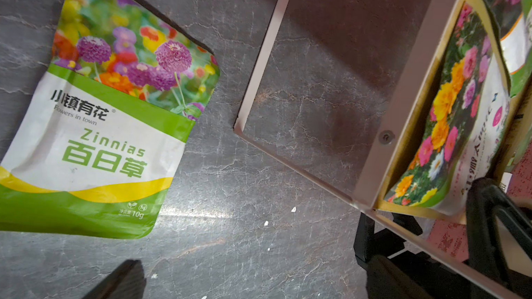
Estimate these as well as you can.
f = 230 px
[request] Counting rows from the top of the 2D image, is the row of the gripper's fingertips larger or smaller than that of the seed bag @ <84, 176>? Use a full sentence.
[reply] The row number is larger for the gripper's fingertips.
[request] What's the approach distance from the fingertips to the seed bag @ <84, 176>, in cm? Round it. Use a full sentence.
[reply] Looking down the gripper's axis, the fingertips are behind the seed bag @ <84, 176> by 9 cm.
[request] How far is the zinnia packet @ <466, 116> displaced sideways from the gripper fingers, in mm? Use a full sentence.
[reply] Lining my fingers up with the zinnia packet @ <466, 116> takes a sideways move of 133 mm to the right.
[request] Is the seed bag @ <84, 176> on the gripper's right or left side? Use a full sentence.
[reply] With the gripper as reference, the seed bag @ <84, 176> sits to the left.
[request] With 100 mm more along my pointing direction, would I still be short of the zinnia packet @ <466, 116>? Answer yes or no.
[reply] No.
